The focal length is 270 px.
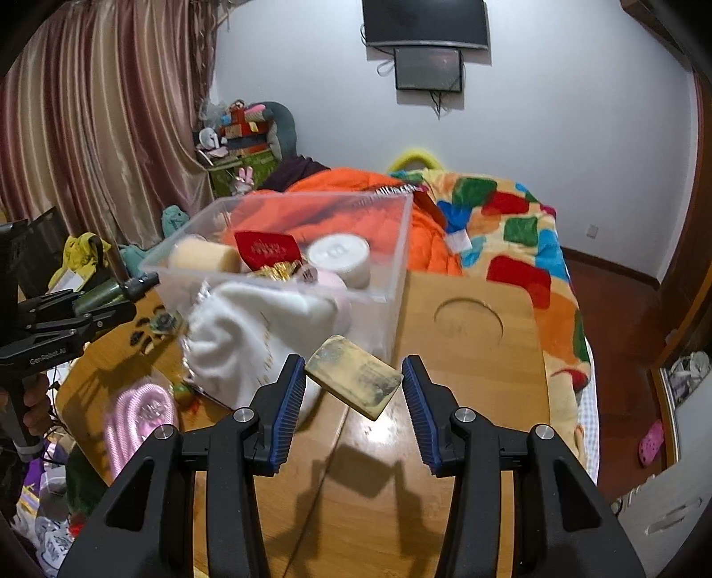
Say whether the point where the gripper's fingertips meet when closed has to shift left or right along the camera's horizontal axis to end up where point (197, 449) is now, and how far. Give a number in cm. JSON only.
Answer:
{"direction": "left", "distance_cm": 4.6}

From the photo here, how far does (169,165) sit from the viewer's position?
1.448 m

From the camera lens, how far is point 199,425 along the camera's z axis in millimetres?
174

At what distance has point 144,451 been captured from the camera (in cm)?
5.1

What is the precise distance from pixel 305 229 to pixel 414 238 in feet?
0.553

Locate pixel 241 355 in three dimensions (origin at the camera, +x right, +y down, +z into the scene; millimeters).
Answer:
(-69, 38, 162)

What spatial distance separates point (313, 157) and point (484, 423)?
2.031 meters

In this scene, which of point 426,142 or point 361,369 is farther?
point 426,142

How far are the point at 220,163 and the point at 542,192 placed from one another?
213.4cm

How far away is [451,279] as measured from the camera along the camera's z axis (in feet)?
0.941

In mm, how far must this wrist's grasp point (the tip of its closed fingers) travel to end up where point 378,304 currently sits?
48

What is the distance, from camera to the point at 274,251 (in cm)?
27.8

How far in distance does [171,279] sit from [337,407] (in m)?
0.184

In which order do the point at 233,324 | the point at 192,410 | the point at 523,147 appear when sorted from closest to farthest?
the point at 233,324 < the point at 192,410 < the point at 523,147

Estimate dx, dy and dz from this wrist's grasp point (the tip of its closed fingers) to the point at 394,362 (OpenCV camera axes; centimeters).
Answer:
(3.4, 1.7, 8.5)

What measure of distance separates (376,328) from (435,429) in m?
0.111

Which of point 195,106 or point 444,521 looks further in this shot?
point 195,106

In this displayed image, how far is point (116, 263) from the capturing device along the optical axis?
1225 millimetres

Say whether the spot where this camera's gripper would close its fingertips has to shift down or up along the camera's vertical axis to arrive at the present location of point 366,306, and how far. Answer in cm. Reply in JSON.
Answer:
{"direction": "up", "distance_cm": 3.0}

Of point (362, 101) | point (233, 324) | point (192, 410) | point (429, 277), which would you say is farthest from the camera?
point (362, 101)

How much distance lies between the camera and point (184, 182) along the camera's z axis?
1.577m

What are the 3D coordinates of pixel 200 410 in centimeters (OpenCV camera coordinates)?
(-12.2, 9.3, 18.4)

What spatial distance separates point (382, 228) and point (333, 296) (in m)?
0.158

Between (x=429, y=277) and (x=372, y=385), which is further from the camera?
(x=429, y=277)

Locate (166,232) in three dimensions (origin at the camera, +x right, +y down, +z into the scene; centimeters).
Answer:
(-128.8, -43.7, 157.1)

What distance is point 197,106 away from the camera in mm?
1512

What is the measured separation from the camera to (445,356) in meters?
0.215
